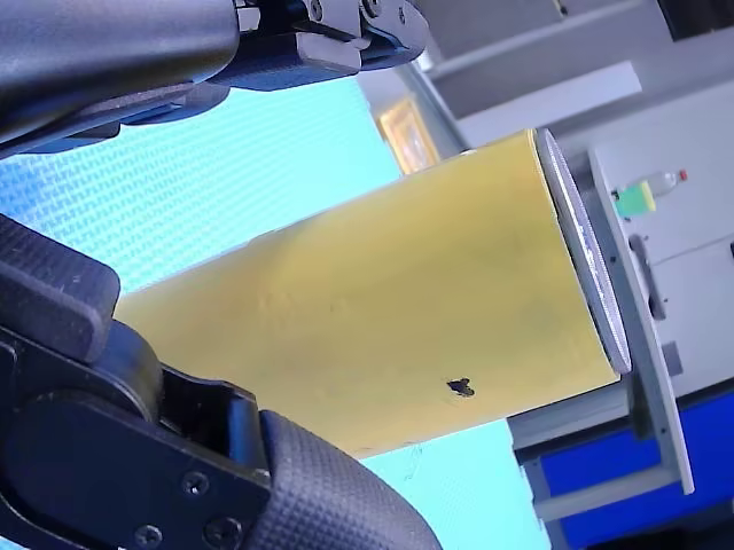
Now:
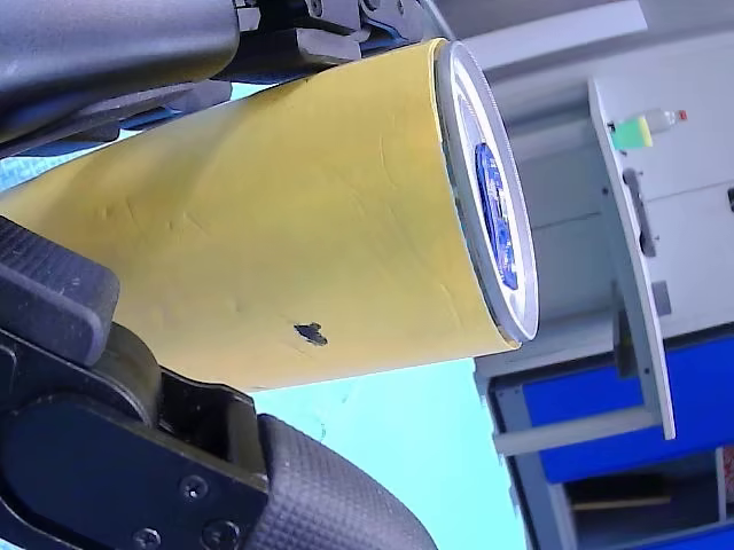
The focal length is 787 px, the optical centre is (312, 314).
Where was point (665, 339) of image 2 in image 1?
[678, 398]
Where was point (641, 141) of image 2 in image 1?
[645, 206]
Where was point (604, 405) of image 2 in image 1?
[623, 468]
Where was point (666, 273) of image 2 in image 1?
[676, 333]
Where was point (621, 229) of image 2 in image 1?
[630, 296]
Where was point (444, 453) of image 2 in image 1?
[491, 519]
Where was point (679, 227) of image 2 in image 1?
[686, 287]
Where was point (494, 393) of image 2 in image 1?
hidden
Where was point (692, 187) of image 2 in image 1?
[696, 245]
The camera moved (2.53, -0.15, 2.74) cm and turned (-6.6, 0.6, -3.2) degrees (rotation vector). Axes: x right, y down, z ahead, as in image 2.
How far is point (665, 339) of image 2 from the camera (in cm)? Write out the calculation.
In image 1: (678, 398)
Lens distortion: too large to triangulate
Depth by eye ≈ 240.4 cm
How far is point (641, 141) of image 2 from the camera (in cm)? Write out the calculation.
In image 1: (645, 206)
Lens distortion: too large to triangulate
Depth by eye ≈ 162.8 cm
